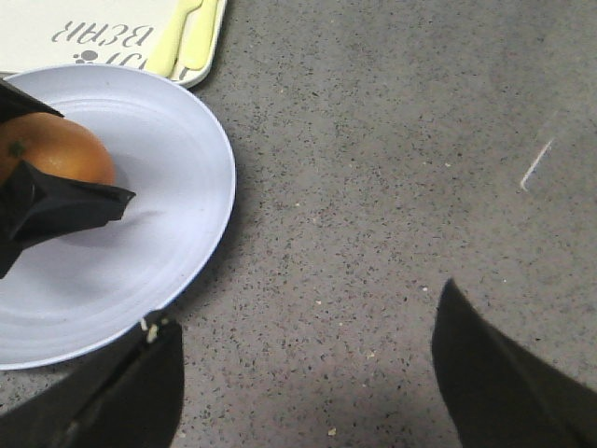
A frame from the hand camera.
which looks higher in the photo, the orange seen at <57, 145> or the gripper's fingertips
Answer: The orange seen at <57, 145> is higher in the photo.
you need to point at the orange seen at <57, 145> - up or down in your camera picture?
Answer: Go up to aim at the orange seen at <57, 145>.
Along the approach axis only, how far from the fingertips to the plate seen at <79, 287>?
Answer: 0.154 metres forward.
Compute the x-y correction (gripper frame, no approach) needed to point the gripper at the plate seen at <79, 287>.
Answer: To line the gripper up with the plate seen at <79, 287> in its own frame, it should move 0.138 metres left and 0.073 metres down.
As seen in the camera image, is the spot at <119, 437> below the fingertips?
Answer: Yes.
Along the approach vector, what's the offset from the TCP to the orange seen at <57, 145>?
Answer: Approximately 0.162 metres.
